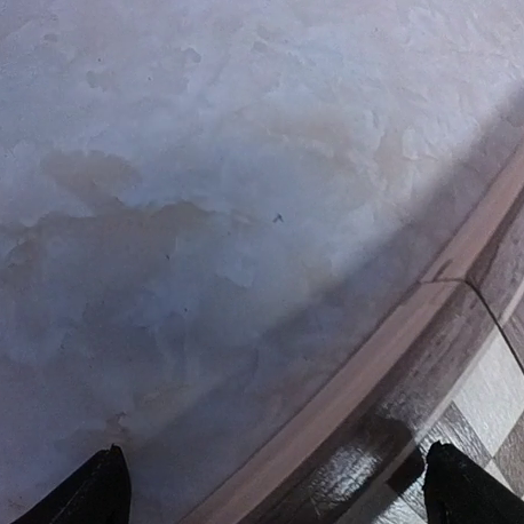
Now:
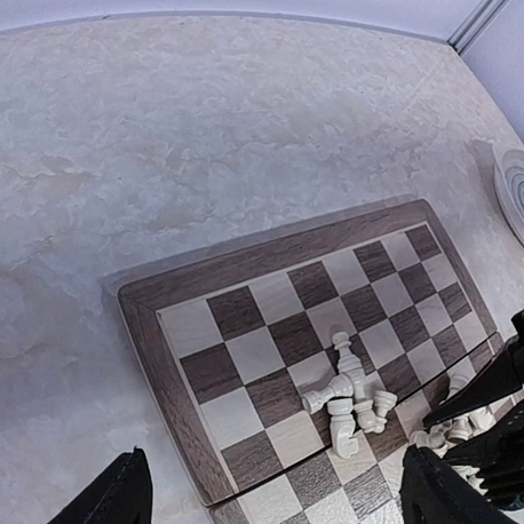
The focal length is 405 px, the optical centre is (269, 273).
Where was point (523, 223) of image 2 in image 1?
out of view
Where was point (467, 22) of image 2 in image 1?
out of view
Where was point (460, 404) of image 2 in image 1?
moved
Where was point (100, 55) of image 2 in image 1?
out of view
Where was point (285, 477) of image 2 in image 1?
moved
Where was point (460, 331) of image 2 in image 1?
out of view
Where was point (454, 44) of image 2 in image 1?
out of view
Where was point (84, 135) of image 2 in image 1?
[158, 81]
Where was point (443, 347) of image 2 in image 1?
out of view
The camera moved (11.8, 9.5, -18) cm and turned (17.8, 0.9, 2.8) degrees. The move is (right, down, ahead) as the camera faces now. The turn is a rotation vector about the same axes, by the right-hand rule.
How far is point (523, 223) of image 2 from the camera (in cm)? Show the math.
In image 1: out of view, so can't triangulate
Depth by eye ≈ 41.4 cm
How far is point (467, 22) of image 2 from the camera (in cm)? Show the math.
In image 1: out of view, so can't triangulate
Depth by eye ≈ 61.0 cm
